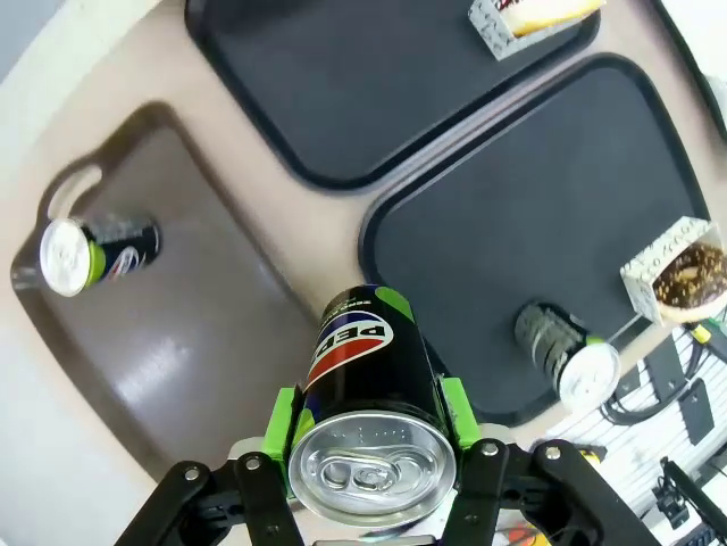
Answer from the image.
Input: For this photo, is the slim cylindrical metal can at (369, 364) or the spot at pixel (152, 31) closer to the camera?
Output: slim cylindrical metal can at (369, 364)
Input: From where the camera stands, is the spot at pixel (91, 155) or the spot at pixel (210, 441) closer?
Output: spot at pixel (91, 155)
Input: How long would a straight line from the slim cylindrical metal can at (369, 364) to the spot at pixel (526, 236) be in metres? No need to be exact. Leave out the unit.
Output: 0.25
Input: From where this photo was taken, how far away is the spot at pixel (176, 164) in metres? No need to be exact. Leave out the unit.
Output: 0.34
Input: what is distance of the spot at pixel (583, 390) to the camera
In metres, please. No need to be exact. Leave out the unit.
Output: 0.26
Input: Measure the spot at pixel (283, 519) to the spot at pixel (91, 155), straight line. In metres, please. No need to be exact. Leave out the unit.
Output: 0.36
Input: How far is the spot at pixel (283, 519) from me, looking through this camera in metres? No need to be exact. Leave out the unit.
Output: 0.10
Input: For this image, determine the depth of the spot at pixel (526, 236). In metres, please. No need to be exact. Leave out the unit.
Output: 0.35
